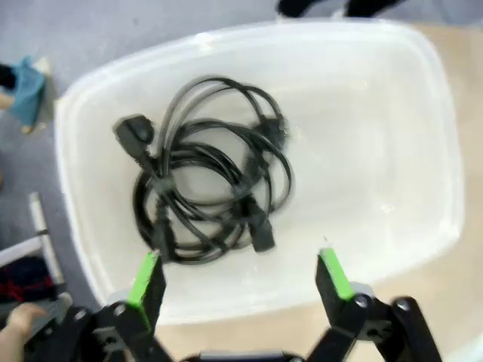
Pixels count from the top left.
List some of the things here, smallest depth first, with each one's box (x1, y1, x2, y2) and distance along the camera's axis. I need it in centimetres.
1. black power cable: [114, 76, 292, 264]; 29.3 cm
2. white plastic bin: [56, 20, 463, 324]; 29.5 cm
3. blue cloth: [8, 57, 45, 127]; 101.7 cm

